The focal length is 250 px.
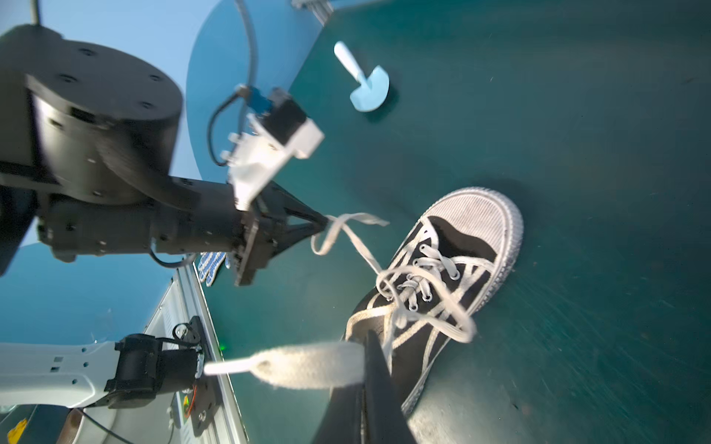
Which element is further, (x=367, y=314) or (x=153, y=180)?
(x=367, y=314)

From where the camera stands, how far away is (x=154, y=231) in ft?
0.53

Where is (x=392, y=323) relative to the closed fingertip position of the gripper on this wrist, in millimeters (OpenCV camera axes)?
(30, 42, 111)

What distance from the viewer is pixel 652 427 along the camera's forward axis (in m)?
0.16

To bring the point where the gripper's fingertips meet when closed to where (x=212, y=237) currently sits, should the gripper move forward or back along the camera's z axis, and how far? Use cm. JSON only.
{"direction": "forward", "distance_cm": 9.0}

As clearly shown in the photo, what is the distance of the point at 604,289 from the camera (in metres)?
0.19

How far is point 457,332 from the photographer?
8.03 inches

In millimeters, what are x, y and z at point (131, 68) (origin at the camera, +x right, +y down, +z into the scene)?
(-112, -62, 123)

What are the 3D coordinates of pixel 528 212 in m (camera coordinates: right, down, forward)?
(0.164, 0.008, 0.241)

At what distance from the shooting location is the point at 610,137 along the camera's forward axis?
8.75 inches

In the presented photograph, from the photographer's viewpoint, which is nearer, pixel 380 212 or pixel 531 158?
pixel 531 158

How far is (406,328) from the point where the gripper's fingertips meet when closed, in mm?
129

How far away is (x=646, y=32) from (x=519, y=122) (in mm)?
121

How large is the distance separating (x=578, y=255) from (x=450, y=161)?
0.15 m

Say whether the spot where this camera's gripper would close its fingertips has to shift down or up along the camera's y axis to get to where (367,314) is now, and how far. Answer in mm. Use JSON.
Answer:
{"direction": "down", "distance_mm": 44}

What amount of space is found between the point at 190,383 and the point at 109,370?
0.416 feet

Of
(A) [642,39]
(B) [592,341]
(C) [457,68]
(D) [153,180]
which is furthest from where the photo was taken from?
(C) [457,68]

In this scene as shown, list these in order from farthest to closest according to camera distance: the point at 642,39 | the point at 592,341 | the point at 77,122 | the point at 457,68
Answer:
the point at 457,68
the point at 642,39
the point at 592,341
the point at 77,122

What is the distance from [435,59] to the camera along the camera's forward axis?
37.7 cm

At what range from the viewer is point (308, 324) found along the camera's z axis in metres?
0.35

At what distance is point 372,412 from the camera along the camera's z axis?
0.06 meters

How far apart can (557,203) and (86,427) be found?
0.98 m

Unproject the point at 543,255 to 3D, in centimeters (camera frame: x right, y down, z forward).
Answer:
(16.5, 4.4, 22.3)

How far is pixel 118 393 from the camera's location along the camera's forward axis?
0.35 meters

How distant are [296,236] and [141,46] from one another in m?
0.55

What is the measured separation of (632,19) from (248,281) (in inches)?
16.73

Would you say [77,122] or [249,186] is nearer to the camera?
[77,122]
